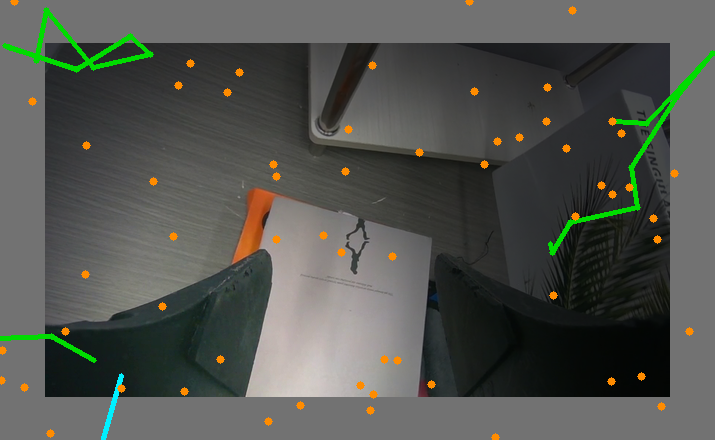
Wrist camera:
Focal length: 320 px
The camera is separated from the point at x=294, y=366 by 273 mm.
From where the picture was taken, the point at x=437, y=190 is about 502 mm away.
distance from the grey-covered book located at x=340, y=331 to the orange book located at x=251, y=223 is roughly 160 mm
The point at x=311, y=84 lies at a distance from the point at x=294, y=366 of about 323 mm.
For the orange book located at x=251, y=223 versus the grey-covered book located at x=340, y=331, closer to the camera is the grey-covered book.
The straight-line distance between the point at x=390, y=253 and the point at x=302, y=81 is 301 mm.
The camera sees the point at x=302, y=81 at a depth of 470 mm.
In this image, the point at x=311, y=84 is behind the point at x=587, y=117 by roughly 87 mm.
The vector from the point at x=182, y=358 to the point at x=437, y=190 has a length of 467 mm.
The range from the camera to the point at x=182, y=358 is 74 mm.
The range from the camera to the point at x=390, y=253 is 328 mm.
